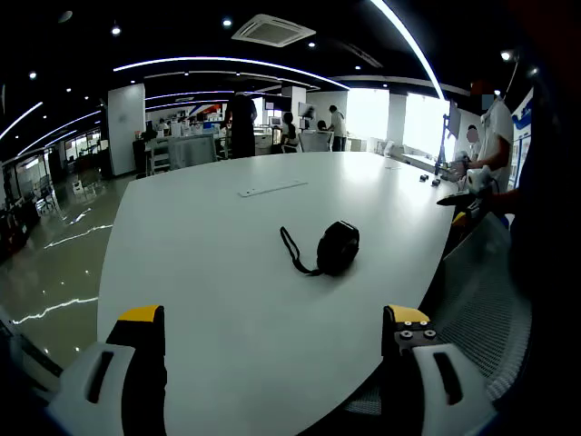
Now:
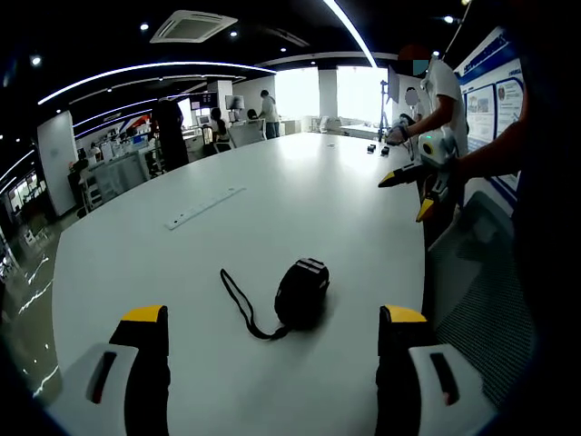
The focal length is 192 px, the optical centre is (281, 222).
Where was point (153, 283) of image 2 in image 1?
[223, 226]
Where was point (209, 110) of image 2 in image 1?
[281, 113]
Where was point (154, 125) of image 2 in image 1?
[228, 116]
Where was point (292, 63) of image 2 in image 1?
[365, 82]
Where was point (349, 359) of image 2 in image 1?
[360, 305]
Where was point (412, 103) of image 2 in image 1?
[472, 141]
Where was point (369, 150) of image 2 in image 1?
[422, 179]
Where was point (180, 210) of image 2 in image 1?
[251, 186]
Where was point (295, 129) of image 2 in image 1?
[360, 148]
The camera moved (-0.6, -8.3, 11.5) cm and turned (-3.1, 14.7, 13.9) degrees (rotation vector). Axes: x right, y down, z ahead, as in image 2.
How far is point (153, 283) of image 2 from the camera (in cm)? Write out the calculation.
In image 1: (223, 226)
Lens distortion: too large to triangulate
Depth by eye ≈ 29.2 cm
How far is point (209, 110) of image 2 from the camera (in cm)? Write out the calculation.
In image 1: (281, 113)
Lens distortion: too large to triangulate
Depth by eye ≈ 319.3 cm
